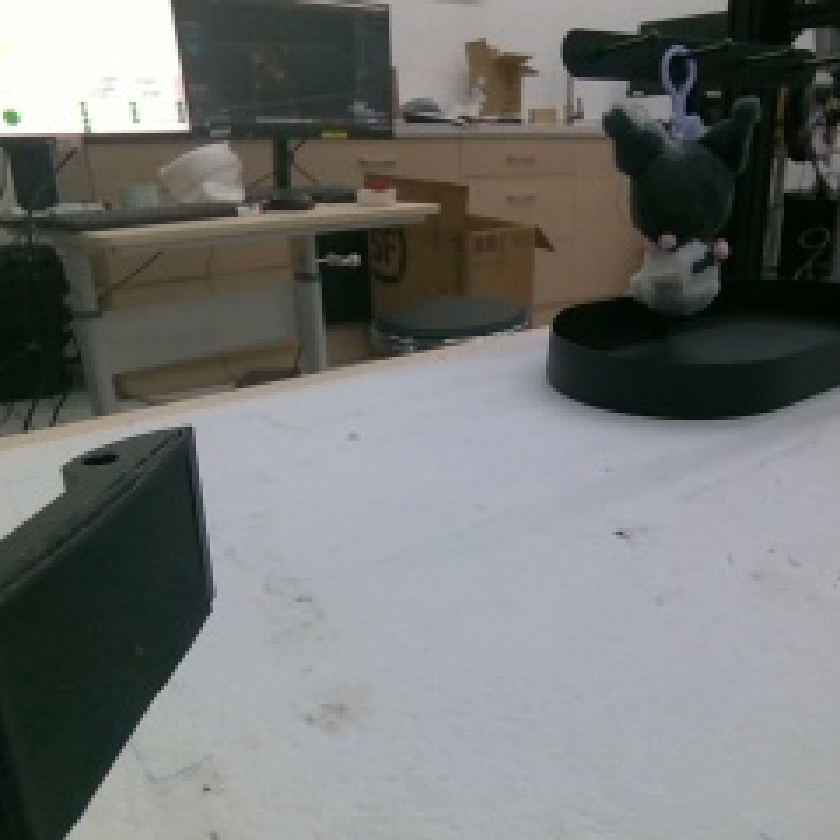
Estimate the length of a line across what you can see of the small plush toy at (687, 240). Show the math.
True size ≈ 11.6 cm
Edges: (682, 138), (692, 312)
Apparent size = √((692 - 682)² + (312 - 138)²) = 174 px
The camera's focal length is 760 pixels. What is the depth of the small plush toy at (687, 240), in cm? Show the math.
Depth = focal length · true size / apparent size = 760 · 11.6 / 174 = 50.7 cm
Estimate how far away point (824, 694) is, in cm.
19.9
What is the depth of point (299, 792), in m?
0.17
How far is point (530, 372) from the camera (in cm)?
47.9
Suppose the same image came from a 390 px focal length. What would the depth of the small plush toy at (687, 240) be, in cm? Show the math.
Depth = focal length · true size / apparent size = 390 · 11.6 / 174 = 26.0 cm
